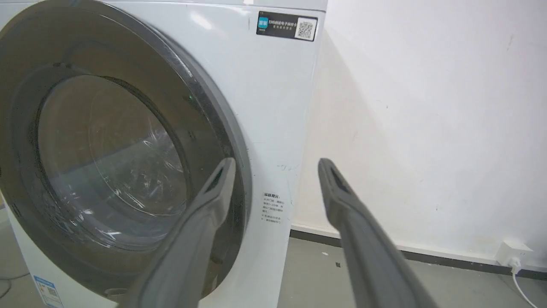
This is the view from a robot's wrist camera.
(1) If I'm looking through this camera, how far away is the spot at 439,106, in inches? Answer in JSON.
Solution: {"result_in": 26.4}
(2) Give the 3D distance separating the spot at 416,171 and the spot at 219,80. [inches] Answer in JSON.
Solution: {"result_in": 30.5}
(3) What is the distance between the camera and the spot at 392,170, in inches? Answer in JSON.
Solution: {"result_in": 29.8}
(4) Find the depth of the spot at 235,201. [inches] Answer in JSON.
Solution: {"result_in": 10.2}
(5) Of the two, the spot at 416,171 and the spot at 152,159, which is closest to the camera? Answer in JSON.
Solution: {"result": "spot at 152,159"}
